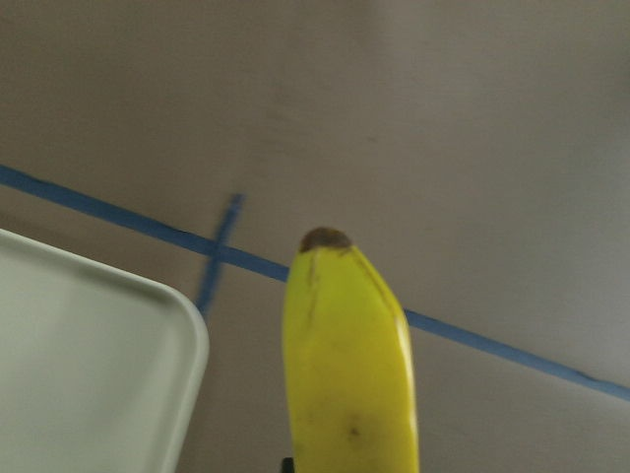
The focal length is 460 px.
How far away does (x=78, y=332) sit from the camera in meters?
0.249

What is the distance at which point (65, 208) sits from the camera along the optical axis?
10.02 inches

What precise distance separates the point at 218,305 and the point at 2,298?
112 millimetres

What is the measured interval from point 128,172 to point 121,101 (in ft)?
0.139

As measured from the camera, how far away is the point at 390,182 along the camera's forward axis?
32.1 centimetres

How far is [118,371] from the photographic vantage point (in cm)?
25.3

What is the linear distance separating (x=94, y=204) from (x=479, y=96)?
284 millimetres

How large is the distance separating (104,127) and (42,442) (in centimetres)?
17.5

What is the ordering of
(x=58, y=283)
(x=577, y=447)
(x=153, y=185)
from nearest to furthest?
(x=58, y=283)
(x=153, y=185)
(x=577, y=447)

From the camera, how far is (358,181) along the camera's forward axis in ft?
1.028

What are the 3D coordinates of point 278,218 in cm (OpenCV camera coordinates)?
(-2.4, -1.3, 29.3)

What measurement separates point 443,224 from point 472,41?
0.484 ft

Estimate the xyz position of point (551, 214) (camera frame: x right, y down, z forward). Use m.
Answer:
(0.188, -0.020, 0.365)

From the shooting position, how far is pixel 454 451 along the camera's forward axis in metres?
0.316

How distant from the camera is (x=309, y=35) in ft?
1.023

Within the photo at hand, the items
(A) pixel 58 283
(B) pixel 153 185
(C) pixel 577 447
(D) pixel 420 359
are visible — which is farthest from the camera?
(C) pixel 577 447

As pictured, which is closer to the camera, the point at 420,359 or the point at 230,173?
the point at 230,173

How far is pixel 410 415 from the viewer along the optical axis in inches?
4.75

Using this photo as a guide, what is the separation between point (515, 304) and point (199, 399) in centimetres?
23.6

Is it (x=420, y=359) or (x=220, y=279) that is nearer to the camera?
(x=220, y=279)

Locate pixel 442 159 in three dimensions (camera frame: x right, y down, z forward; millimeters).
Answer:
(93, -59, 337)

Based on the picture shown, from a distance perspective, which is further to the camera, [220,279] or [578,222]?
[578,222]

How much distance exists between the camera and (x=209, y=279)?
0.276 metres
